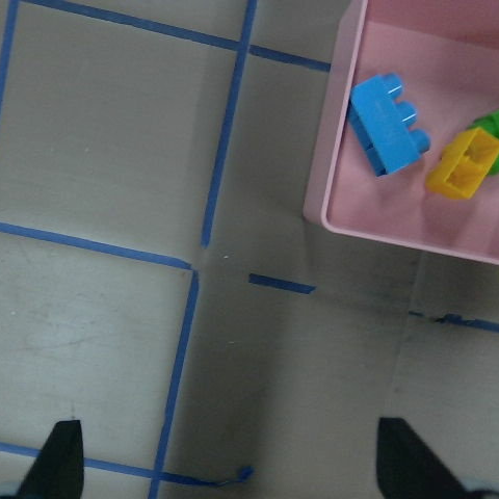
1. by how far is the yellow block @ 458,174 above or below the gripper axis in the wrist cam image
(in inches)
3.9 inches up
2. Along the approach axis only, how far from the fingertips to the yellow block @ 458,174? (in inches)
about 13.3 inches
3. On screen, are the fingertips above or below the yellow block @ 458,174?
below
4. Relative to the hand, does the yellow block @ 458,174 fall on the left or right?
right
